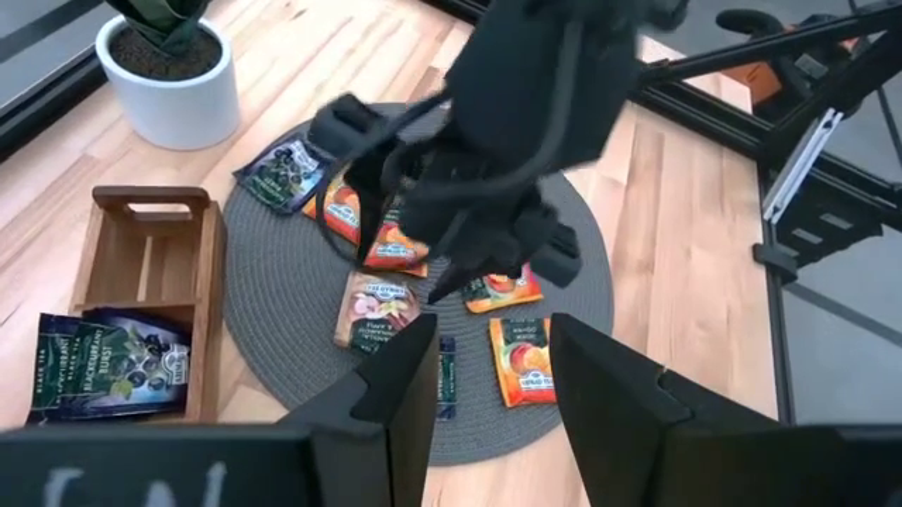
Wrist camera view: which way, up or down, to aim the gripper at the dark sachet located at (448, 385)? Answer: down
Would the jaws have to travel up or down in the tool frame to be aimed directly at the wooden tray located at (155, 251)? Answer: down
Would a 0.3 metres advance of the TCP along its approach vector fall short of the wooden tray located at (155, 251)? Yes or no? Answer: no
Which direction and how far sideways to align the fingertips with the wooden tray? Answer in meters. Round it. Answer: left by 0.24
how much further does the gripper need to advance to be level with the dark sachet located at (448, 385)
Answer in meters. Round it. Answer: 0.21
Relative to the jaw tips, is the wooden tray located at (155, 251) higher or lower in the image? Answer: higher
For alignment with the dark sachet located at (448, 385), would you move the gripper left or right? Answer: left
